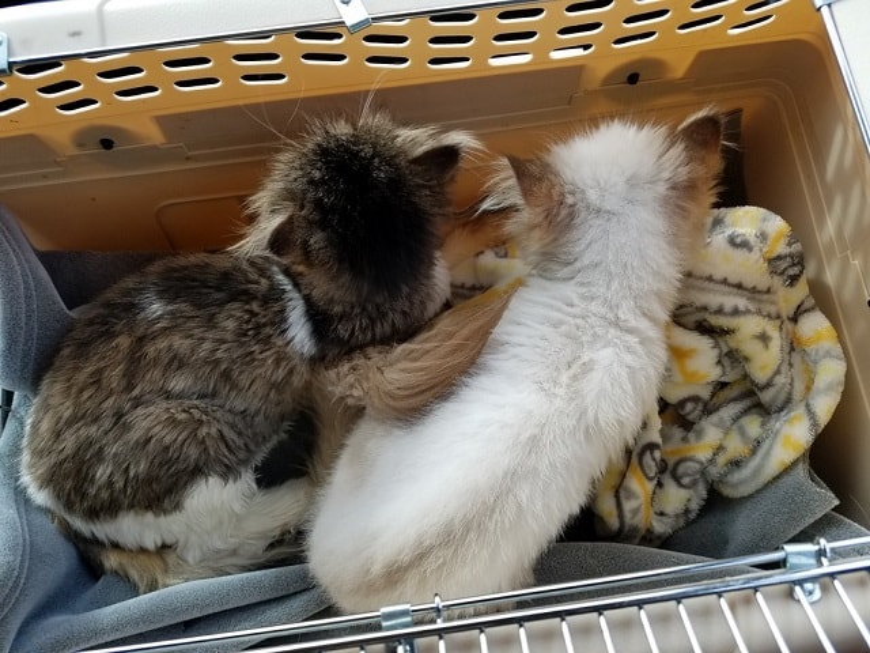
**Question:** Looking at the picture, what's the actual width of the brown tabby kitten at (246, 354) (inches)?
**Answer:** roughly 4.6 in

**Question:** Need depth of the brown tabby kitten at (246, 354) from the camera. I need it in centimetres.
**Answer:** Close to 56.2 cm.

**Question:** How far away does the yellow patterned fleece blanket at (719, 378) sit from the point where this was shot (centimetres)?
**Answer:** 60.0 cm.

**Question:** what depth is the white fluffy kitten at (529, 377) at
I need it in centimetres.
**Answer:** Close to 52.3 cm.

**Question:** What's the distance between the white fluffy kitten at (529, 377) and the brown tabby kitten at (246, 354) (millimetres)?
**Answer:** Close to 134 mm.

